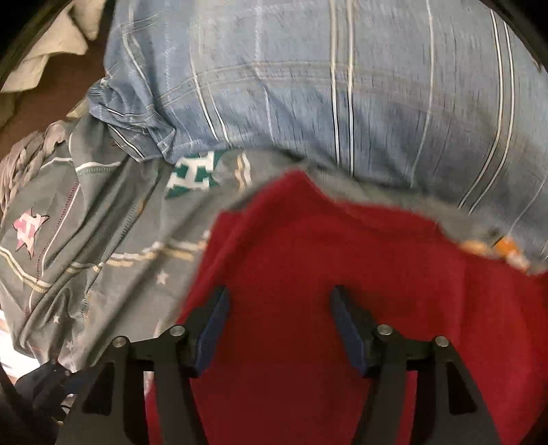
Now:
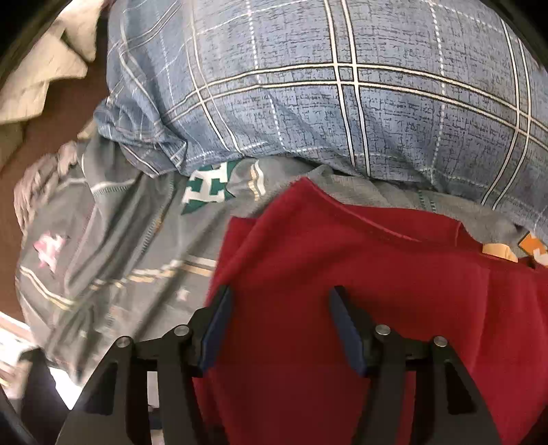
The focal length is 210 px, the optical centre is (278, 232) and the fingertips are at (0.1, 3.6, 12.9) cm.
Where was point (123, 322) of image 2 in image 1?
[99, 307]
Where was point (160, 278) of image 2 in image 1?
[140, 260]
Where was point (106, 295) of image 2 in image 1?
[82, 279]
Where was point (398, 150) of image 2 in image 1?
[382, 152]
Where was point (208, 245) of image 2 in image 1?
[190, 230]
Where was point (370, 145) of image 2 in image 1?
[356, 144]
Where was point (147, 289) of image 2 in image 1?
[126, 272]
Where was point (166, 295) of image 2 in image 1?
[145, 278]
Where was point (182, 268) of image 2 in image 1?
[163, 252]
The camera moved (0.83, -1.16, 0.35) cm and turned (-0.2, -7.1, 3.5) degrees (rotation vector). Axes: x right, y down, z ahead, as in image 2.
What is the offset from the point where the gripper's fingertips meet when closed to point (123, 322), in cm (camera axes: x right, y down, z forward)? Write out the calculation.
Same point in image 1: (99, 307)
Lens distortion: too large to triangulate
Depth ≈ 19.6 cm
Right of the camera ≈ -19.8 cm
Down from the camera ≈ 11.5 cm
Offset = (right, down, depth) - fingertips = (-19.8, 11.5, 19.6) - (0.1, 3.6, 12.9) = (-19.9, 7.9, 6.7) cm
Between the fingers? no
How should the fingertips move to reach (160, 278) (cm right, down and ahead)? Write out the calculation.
Same point in image 1: (140, 260)
Lens distortion: too large to triangulate
Depth ≈ 19.0 cm
Right of the camera ≈ -12.3 cm
Down from the camera ≈ 4.7 cm
Offset = (right, down, depth) - fingertips = (-12.3, 4.7, 19.0) - (0.1, 3.6, 12.9) = (-12.4, 1.1, 6.1) cm
Between the fingers? no
